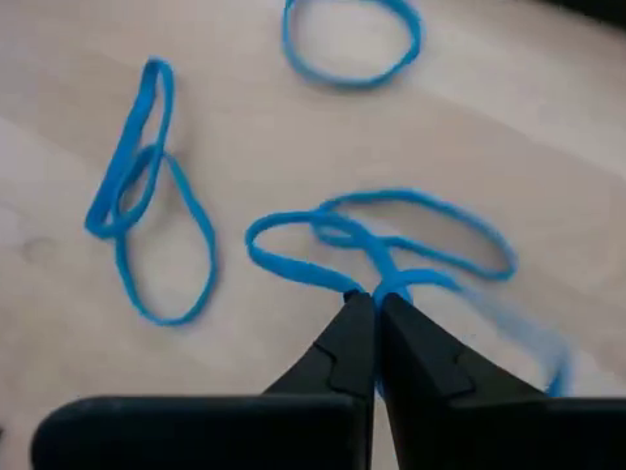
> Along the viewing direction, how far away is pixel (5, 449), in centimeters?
~15.9 centimeters
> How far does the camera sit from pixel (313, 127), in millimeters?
~177 millimeters
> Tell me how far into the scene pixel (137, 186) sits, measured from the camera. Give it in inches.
~7.0 inches
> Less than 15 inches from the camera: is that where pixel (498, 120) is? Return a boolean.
true
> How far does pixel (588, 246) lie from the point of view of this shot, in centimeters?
~15.5 centimeters
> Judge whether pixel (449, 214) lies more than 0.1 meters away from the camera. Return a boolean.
true
